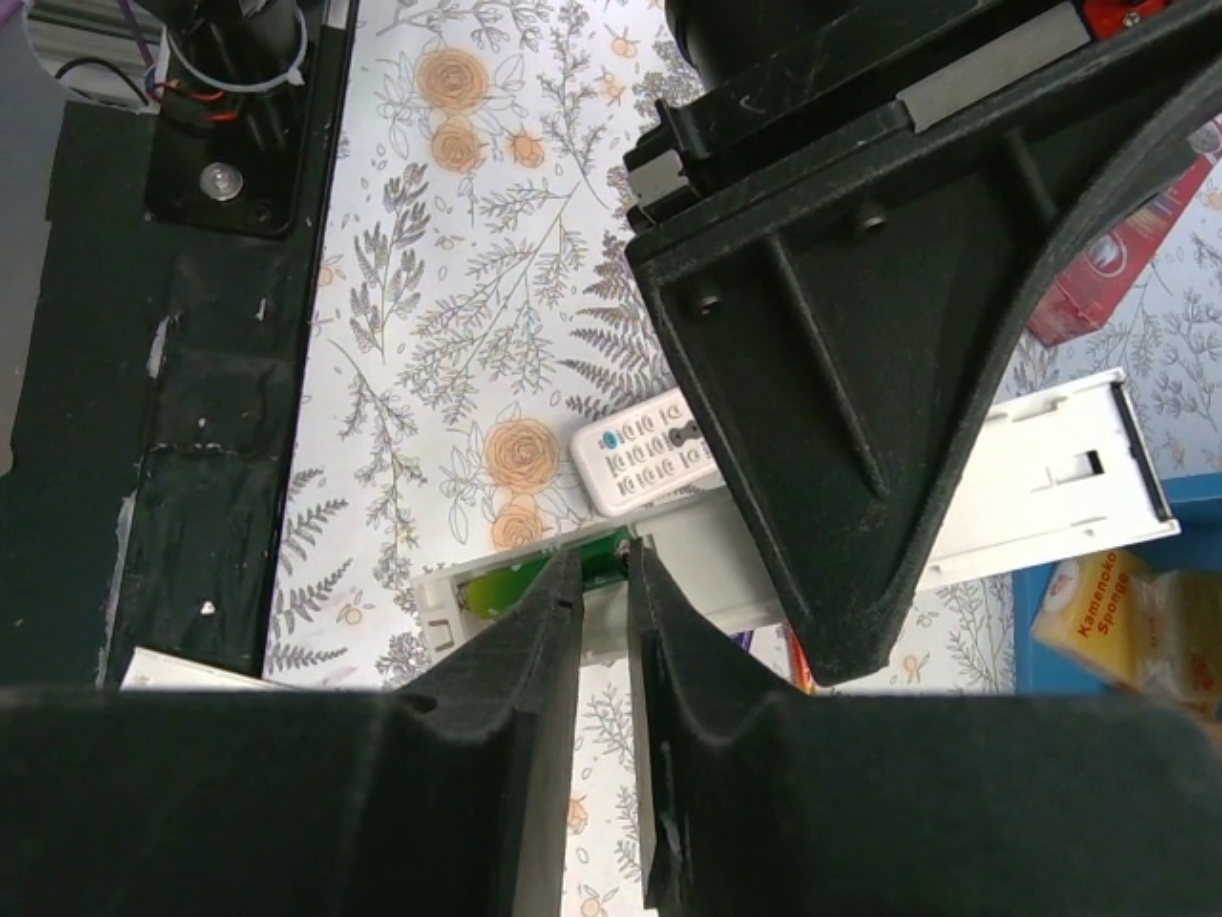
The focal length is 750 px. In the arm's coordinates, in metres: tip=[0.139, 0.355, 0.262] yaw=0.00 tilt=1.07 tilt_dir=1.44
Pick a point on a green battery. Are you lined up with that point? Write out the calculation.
Green battery: at (501, 587)
Spot straight below the gripper: (602, 563)
Error right in the image ≈ -0.018 m
Error up in the image ≈ -0.004 m
Image right, in the arm's axes = (cos(yaw), sin(yaw)) = (cos(0.00), sin(0.00)) = (1.000, 0.000)
Image up, in the arm's axes = (-sin(yaw), cos(yaw)) = (0.000, 1.000)
Move = error right × image right + error up × image up = -0.018 × (1.000, 0.000) + (-0.004) × (0.000, 1.000) = (-0.018, -0.004) m
New position = tip + move = (0.139, 0.355) + (-0.018, -0.004) = (0.121, 0.351) m
Distance to move = √((-0.018)² + (-0.004)²) = 0.018 m
Lined up (within 0.02 m)? 0.018 < 0.02, so yes
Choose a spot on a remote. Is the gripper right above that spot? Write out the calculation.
Remote: at (1051, 469)
Spot straight below the gripper: (602, 563)
Error right in the image ≈ 0.068 m
Error up in the image ≈ 0.014 m
Image right, in the arm's axes = (cos(yaw), sin(yaw)) = (cos(0.00), sin(0.00)) = (1.000, 0.000)
Image up, in the arm's axes = (-sin(yaw), cos(yaw)) = (0.000, 1.000)
Move = error right × image right + error up × image up = 0.068 × (1.000, 0.000) + 0.014 × (0.000, 1.000) = (0.068, 0.014) m
New position = tip + move = (0.139, 0.355) + (0.068, 0.014) = (0.207, 0.369) m
Distance to move = √(0.068² + 0.014²) = 0.069 m
Lined up (within 0.02 m)? 0.069 ≥ 0.02, so no
